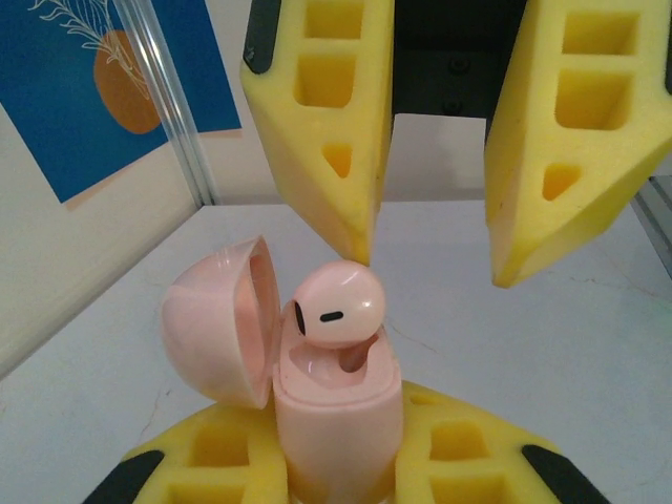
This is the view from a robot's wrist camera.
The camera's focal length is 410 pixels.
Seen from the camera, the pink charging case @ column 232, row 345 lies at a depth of 0.06 metres.
